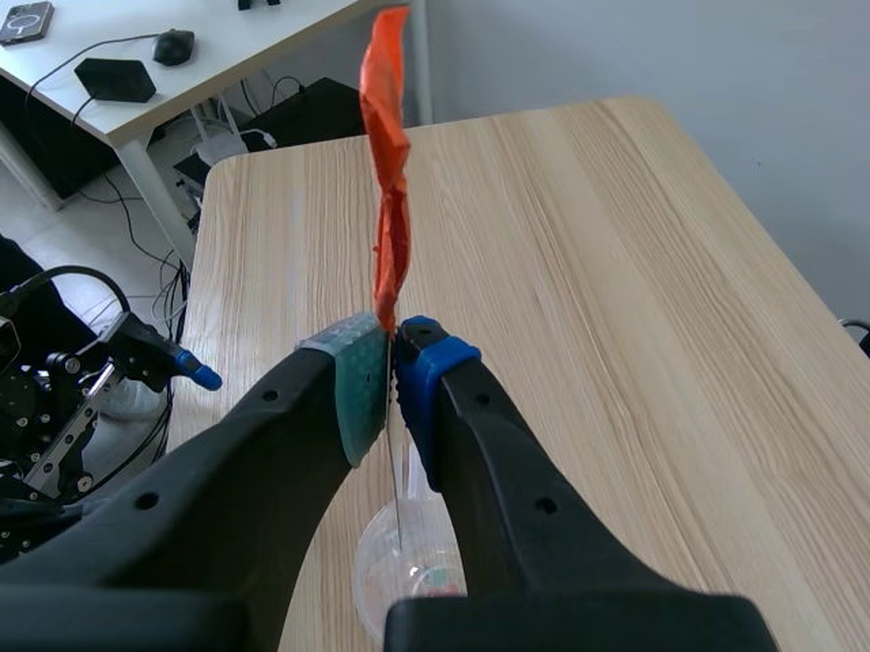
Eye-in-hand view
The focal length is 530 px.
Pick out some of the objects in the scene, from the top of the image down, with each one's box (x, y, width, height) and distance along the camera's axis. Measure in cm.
white desk: [0, 0, 382, 268]; 92.8 cm
black computer mouse: [152, 30, 42, 37]; 87.9 cm
small black box: [75, 58, 81, 45]; 81.4 cm

